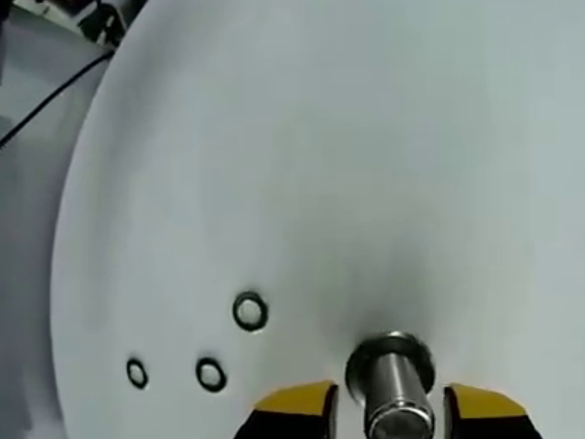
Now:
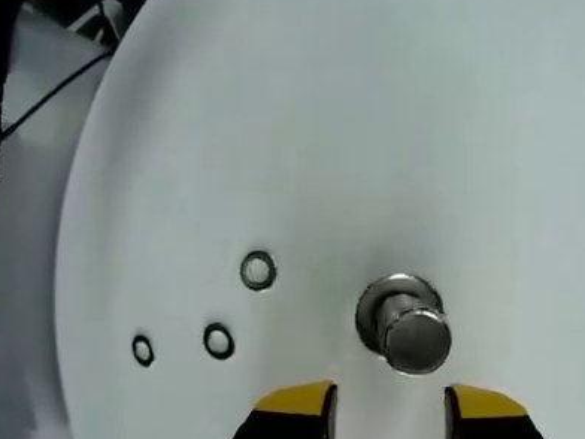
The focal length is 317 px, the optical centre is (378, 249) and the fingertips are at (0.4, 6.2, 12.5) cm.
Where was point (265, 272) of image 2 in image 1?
[257, 313]
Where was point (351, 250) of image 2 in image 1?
[348, 286]
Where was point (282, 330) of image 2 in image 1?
[275, 365]
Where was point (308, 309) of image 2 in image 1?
[301, 346]
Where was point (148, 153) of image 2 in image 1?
[143, 169]
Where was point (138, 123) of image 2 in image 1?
[134, 134]
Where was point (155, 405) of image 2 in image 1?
[150, 426]
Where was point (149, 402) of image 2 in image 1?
[144, 422]
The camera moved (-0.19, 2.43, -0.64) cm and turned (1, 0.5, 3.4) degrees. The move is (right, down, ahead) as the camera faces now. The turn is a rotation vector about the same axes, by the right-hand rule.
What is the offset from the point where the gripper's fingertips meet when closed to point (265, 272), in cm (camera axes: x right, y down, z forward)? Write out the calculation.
In image 1: (257, 313)
Lens distortion: too large to triangulate
Depth ≈ 14.2 cm
Right of the camera ≈ -5.3 cm
Down from the camera ≈ 1.1 cm
Offset = (right, down, depth) - fingertips = (-5.3, 1.1, 14.2) - (0.4, 6.2, 12.5) = (-5.7, -5.1, 1.7) cm
Would the fingertips close on that exact spot? no
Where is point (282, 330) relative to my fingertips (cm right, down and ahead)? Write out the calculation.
In image 1: (275, 365)
Lens distortion: too large to triangulate
Depth ≈ 14.0 cm
Right of the camera ≈ -4.5 cm
Down from the camera ≈ 3.8 cm
Offset = (right, down, depth) - fingertips = (-4.5, 3.8, 14.0) - (0.4, 6.2, 12.5) = (-4.9, -2.4, 1.5) cm
Would the fingertips close on that exact spot? no
